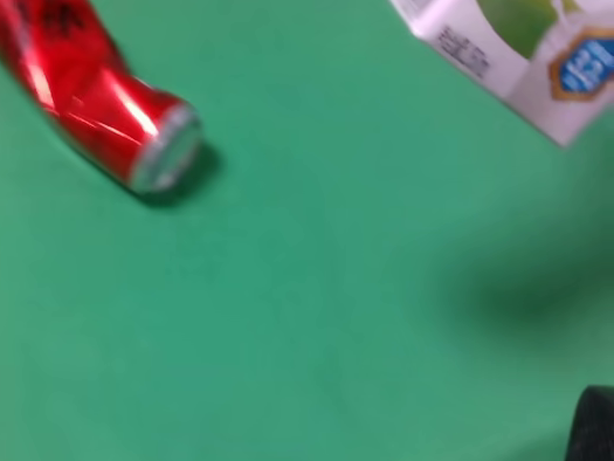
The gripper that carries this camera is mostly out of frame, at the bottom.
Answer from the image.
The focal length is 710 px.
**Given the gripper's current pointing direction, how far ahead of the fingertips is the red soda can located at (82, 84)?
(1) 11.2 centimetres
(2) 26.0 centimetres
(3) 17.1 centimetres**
2

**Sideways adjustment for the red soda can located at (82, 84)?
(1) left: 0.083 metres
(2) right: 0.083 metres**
1

